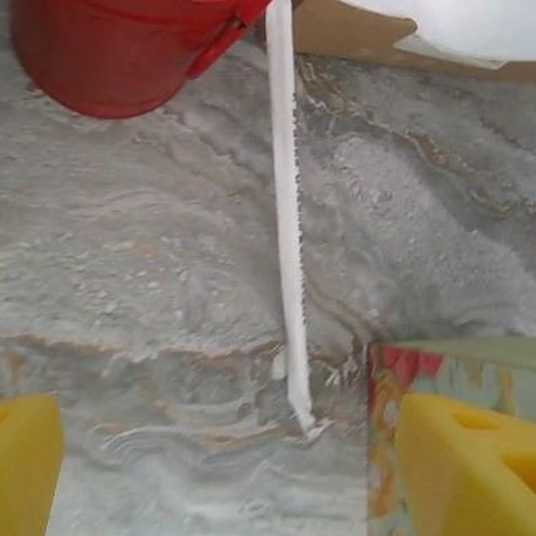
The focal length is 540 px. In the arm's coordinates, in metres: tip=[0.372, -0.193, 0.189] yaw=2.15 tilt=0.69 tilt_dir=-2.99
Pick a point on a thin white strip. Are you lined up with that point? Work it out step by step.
Thin white strip: at (286, 208)
Going straight down, the gripper lands at: (111, 354)
Gap right in the image ≈ 0.074 m
Gap up in the image ≈ 0.067 m
Image right, in the arm's axes = (cos(yaw), sin(yaw)) = (cos(2.15), sin(2.15)) = (-0.547, 0.837)
Image up, in the arm's axes = (-sin(yaw), cos(yaw)) = (-0.837, -0.547)
Move = gap right * image right + gap up * image up = 0.074 * (-0.547, 0.837) + 0.067 * (-0.837, -0.547) = (-0.097, 0.025) m
New position = tip + move = (0.372, -0.193) + (-0.097, 0.025) = (0.275, -0.168) m
Length of the move = sqrt((-0.097)^2 + 0.025^2) = 0.100 m
Lined up (within 0.02 m)? 0.100 >= 0.02, so no
